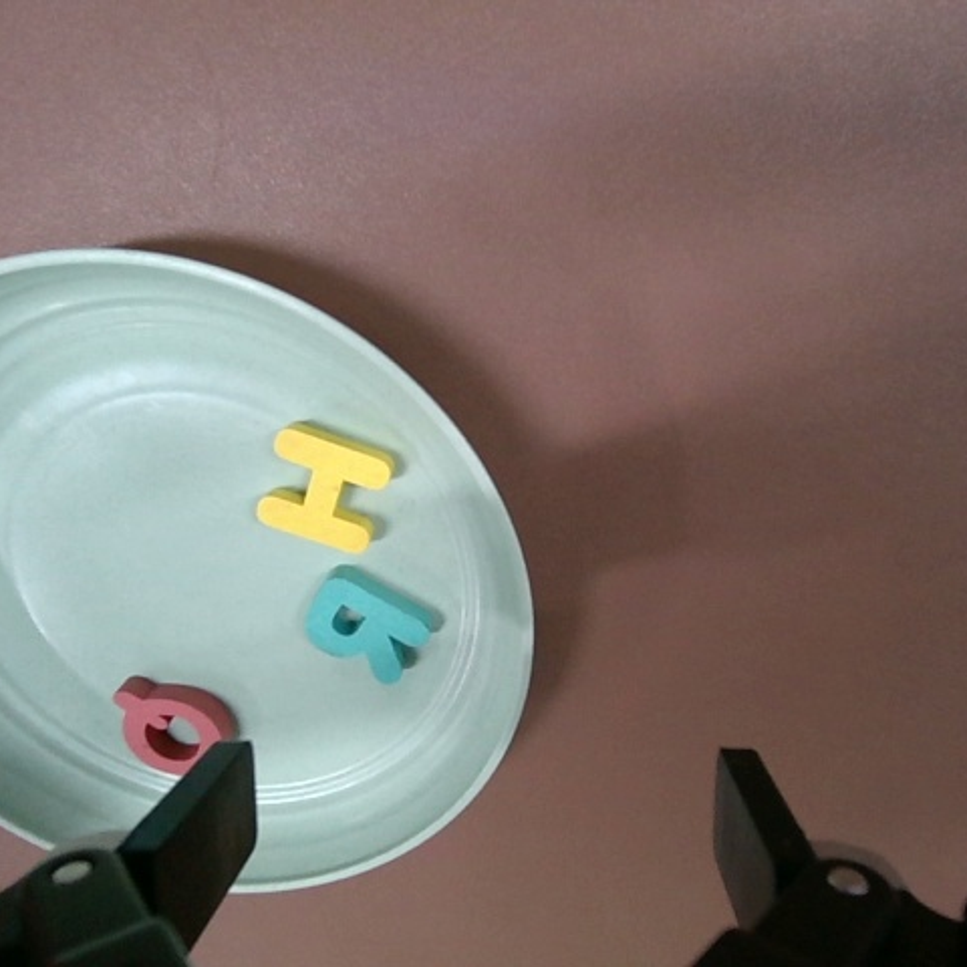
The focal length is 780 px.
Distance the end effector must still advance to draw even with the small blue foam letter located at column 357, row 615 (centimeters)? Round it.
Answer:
Roughly 7 centimeters
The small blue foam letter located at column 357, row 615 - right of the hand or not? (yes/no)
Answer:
No
